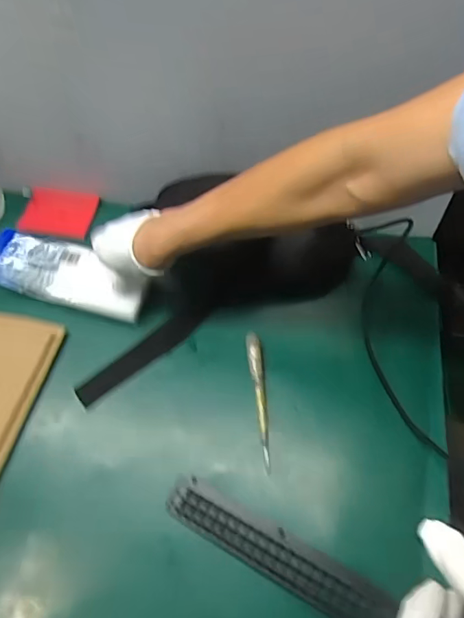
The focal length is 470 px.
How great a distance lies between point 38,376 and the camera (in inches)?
23.41

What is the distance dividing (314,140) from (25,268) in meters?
0.43

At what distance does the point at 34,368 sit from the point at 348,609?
426mm

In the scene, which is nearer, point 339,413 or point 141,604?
point 141,604

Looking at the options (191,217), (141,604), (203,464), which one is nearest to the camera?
(191,217)

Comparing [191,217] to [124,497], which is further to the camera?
[124,497]

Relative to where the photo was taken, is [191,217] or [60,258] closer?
[191,217]

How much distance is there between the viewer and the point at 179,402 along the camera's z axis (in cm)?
59.2

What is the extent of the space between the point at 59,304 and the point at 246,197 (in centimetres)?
33.9

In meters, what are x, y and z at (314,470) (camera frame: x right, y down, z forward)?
(0.097, 0.189, 0.568)

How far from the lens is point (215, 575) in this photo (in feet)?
1.69

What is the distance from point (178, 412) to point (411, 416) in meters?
0.27

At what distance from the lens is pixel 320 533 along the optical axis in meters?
0.54

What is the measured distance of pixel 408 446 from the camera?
0.57 metres

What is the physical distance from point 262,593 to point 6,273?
477 millimetres

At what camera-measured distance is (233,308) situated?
0.61 m

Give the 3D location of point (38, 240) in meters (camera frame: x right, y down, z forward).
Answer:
(-0.258, -0.093, 0.636)

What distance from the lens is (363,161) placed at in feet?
1.08

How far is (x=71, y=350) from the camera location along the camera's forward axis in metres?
0.61

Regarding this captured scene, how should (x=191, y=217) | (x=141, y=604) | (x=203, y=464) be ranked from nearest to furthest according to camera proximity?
(x=191, y=217) < (x=141, y=604) < (x=203, y=464)

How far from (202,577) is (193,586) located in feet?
0.04

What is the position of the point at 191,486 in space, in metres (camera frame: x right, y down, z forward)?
(-0.041, 0.180, 0.502)

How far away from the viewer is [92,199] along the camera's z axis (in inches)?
28.22
